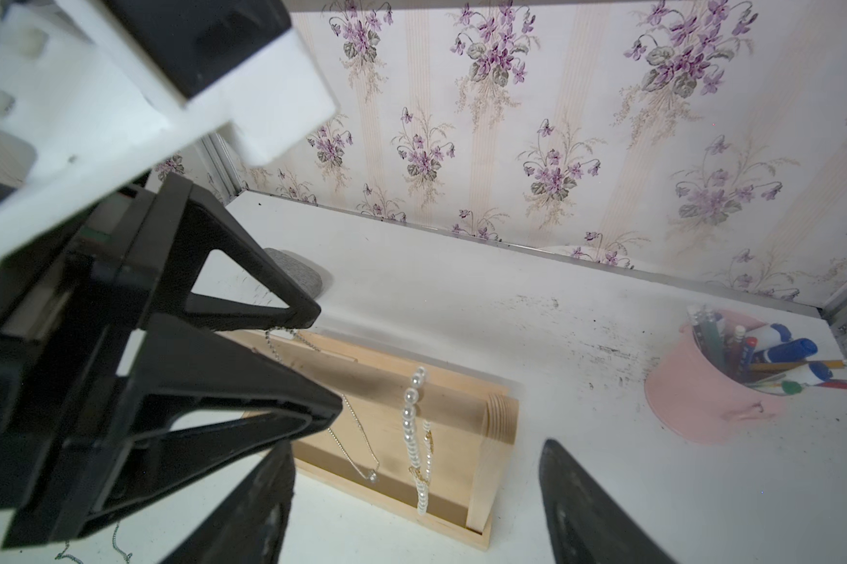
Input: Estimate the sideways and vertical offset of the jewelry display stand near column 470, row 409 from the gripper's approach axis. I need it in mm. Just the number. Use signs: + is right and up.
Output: 30, -46
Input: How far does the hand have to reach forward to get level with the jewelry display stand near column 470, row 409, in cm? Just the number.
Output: 5.8
